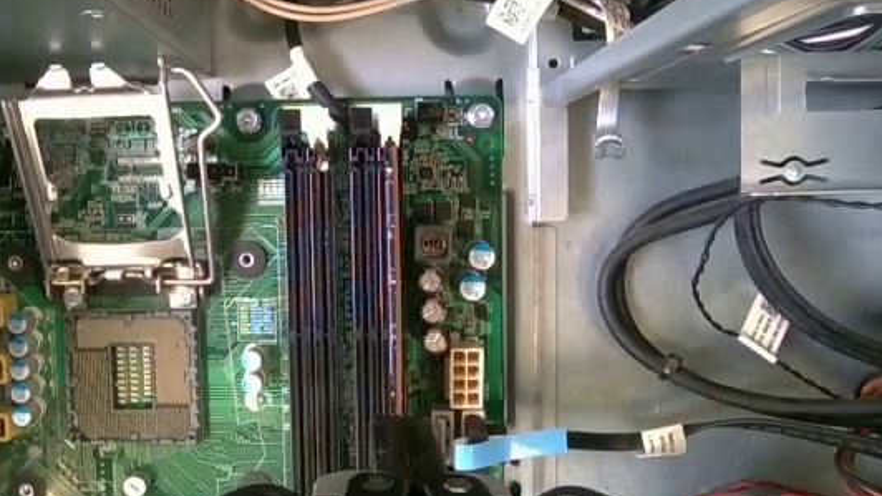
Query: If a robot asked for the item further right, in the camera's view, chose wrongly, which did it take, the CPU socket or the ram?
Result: The CPU socket.
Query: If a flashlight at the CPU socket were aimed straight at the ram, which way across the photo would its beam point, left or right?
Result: Right.
